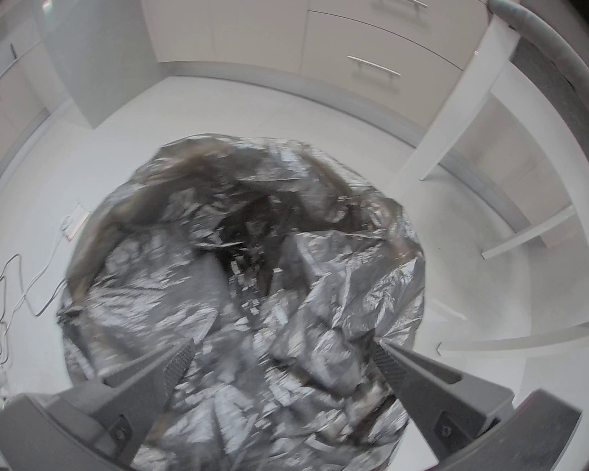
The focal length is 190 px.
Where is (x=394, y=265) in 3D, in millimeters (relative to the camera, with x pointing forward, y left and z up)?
(114, -66, -19)

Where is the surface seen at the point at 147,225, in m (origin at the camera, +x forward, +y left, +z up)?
(0.119, 0.112, 0.010)

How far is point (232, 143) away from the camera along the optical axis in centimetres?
13.3

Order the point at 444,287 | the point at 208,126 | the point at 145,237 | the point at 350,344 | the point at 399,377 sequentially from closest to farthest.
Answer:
the point at 399,377 → the point at 350,344 → the point at 145,237 → the point at 444,287 → the point at 208,126

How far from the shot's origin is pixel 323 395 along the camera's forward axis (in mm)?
82

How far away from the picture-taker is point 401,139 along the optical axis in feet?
2.046

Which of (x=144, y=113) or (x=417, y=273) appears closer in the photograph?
(x=417, y=273)

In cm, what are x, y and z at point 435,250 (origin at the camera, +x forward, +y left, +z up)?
(43.5, -38.0, -3.3)

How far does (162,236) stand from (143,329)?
2.93 inches

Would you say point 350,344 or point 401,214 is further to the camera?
point 401,214

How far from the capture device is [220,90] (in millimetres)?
642

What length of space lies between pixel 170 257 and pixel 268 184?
0.102 m

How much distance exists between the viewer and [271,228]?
0.579ft

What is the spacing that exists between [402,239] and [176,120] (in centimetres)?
76.0

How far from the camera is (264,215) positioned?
0.170 m

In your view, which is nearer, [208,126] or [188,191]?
[188,191]

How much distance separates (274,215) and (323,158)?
0.066 m

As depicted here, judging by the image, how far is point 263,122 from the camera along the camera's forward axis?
0.552m

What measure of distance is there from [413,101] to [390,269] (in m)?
0.630

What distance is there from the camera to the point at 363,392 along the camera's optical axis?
8.3 cm

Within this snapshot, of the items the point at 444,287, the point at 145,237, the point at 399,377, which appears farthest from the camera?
the point at 444,287

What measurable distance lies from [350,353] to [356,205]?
10.6 centimetres

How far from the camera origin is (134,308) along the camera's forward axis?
9.3cm
